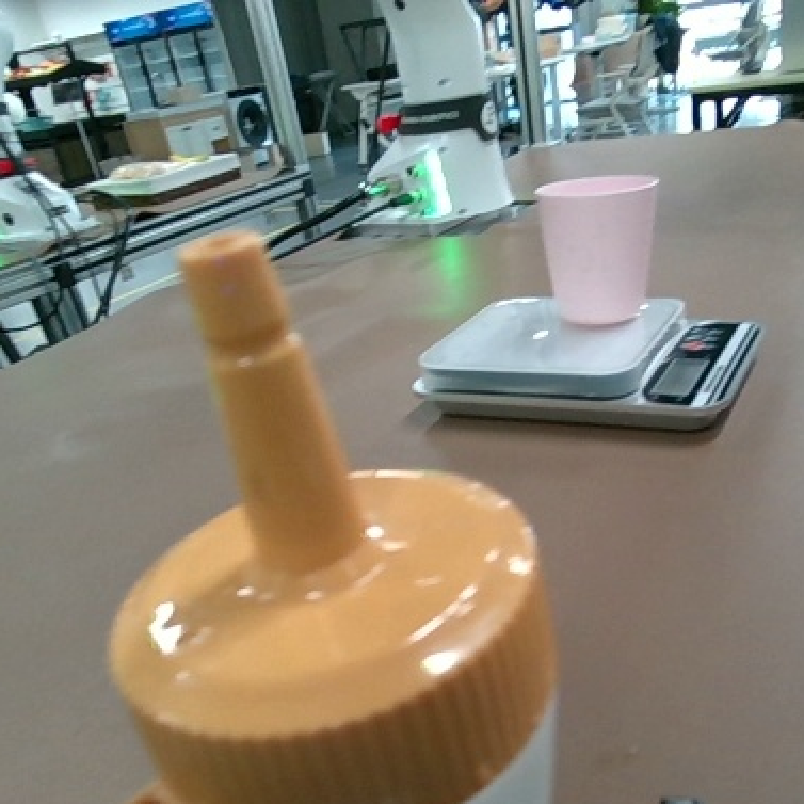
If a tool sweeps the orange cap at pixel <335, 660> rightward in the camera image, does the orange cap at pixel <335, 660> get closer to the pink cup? yes
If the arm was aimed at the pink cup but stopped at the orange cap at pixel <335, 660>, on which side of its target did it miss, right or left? left
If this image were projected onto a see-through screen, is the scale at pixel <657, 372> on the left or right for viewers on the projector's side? right
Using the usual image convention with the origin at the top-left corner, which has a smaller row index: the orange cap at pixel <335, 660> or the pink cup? the pink cup
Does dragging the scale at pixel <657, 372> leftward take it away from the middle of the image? no
